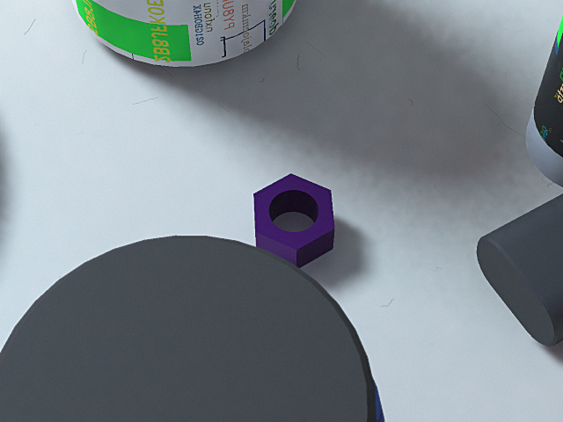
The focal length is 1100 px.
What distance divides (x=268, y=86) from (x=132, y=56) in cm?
5.1

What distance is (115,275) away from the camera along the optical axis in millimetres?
241

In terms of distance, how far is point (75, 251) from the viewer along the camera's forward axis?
364mm

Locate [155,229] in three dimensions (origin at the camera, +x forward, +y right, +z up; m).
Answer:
(0.369, -0.043, -0.006)

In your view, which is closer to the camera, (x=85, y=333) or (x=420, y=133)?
(x=85, y=333)

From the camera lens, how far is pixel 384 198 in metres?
0.38

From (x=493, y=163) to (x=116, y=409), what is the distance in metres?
0.20

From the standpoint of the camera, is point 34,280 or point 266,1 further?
point 266,1

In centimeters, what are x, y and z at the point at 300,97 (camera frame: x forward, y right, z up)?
(39.9, 0.7, 4.2)

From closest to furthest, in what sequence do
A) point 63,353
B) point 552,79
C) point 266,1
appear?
point 63,353, point 552,79, point 266,1

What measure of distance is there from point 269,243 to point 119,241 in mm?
52

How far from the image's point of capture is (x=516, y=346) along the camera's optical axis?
0.35 metres

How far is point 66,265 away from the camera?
0.36 meters

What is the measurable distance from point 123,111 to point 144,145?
1.7cm

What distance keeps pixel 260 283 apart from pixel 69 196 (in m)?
0.15

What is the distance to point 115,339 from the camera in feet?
0.76

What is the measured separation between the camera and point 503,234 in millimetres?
343

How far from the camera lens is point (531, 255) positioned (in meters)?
0.34

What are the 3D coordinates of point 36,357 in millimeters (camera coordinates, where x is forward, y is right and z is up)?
(230, -52, -31)

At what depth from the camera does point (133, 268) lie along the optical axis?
0.24 m

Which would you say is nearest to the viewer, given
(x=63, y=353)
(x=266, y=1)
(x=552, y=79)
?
(x=63, y=353)
